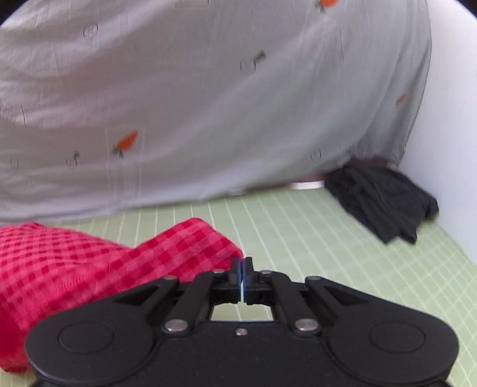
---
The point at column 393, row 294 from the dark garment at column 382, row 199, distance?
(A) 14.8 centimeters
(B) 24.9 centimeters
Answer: B
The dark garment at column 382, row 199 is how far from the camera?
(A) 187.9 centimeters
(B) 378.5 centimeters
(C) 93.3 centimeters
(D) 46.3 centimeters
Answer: D
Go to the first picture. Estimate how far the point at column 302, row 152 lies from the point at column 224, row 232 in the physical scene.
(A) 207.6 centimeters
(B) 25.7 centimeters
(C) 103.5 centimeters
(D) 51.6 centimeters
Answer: B
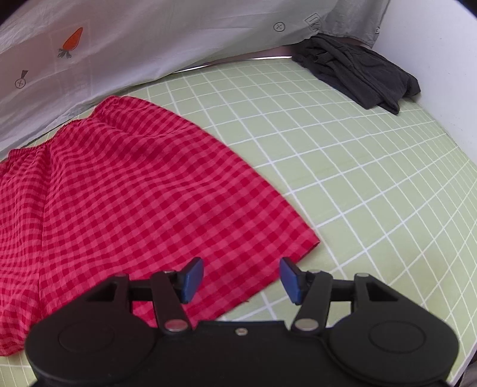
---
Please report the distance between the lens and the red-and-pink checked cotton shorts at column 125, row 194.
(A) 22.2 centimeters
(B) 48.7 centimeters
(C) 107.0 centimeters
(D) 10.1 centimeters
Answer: A
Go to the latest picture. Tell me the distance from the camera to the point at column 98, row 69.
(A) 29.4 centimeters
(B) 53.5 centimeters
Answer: A
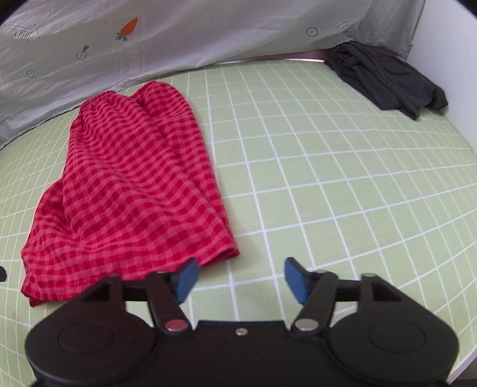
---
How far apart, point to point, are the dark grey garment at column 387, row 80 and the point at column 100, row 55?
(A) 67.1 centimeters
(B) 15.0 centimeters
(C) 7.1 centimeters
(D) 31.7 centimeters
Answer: A
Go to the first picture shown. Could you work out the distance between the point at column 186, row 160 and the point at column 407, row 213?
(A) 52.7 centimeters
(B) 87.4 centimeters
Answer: A
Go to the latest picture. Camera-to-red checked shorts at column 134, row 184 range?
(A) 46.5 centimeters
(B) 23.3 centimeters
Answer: B
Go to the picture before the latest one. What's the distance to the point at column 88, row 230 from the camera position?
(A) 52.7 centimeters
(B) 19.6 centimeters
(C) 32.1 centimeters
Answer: B
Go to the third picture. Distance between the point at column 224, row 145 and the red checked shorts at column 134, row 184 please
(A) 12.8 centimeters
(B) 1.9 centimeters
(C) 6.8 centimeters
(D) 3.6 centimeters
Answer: A
